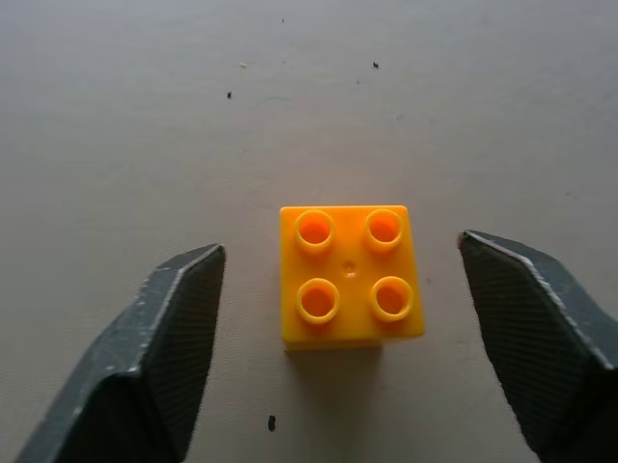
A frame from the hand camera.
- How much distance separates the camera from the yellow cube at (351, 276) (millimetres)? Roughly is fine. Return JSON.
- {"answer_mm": 92}
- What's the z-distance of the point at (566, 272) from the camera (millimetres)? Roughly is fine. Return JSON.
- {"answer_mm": 71}
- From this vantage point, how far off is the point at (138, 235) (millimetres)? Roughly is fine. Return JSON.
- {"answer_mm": 119}
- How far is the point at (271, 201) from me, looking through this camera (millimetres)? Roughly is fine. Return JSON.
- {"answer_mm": 127}
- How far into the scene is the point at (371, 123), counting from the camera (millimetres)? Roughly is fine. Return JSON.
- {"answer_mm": 141}
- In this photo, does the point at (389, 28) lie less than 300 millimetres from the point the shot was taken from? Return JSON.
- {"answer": true}
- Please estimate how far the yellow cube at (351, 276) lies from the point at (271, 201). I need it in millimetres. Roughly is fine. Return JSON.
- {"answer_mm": 47}
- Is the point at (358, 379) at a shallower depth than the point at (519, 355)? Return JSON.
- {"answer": false}
